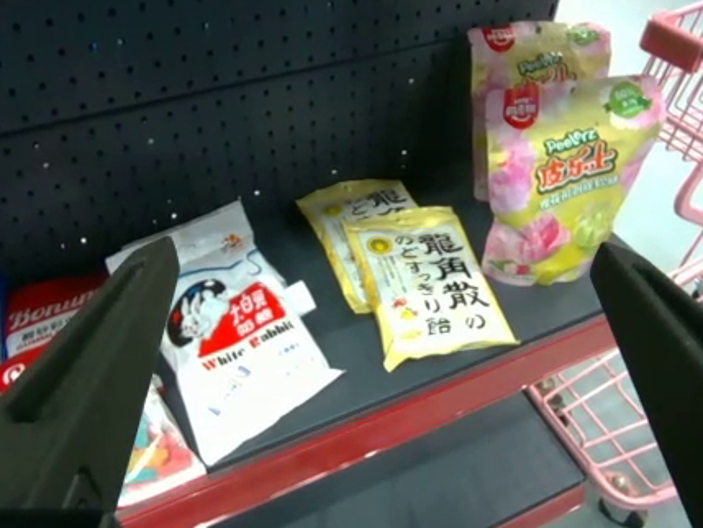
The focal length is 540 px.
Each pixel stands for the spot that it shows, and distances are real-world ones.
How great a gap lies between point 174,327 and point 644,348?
0.416 meters

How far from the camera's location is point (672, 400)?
96 mm

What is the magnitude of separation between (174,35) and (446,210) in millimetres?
331

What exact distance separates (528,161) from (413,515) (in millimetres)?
551

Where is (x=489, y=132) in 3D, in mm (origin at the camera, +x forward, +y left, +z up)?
(479, -122, 116)

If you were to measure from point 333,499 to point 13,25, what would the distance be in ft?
2.277

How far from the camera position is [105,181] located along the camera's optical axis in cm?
53.3

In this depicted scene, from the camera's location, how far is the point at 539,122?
0.483 meters

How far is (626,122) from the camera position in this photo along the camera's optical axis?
49.0 centimetres

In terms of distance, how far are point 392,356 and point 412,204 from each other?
210 millimetres

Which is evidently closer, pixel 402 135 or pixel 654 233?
pixel 402 135

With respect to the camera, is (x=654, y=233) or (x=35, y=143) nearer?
(x=35, y=143)

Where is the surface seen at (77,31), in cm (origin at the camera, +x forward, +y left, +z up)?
(44.5, 22.5, 19.1)

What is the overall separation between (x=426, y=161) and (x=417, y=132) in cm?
4.8

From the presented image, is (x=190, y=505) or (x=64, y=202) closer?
(x=190, y=505)

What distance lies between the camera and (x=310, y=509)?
2.547ft

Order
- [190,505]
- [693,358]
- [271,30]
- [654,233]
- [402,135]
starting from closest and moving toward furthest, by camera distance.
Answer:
[693,358] → [190,505] → [271,30] → [402,135] → [654,233]

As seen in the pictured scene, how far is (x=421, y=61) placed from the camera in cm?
59.6

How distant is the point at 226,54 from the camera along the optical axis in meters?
0.507

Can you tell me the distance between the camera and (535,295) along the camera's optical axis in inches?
21.92

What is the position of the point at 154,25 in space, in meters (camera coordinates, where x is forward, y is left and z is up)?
(0.466, 0.169, 0.205)

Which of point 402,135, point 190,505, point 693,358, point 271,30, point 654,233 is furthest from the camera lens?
point 654,233

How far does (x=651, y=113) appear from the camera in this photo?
49.1 cm
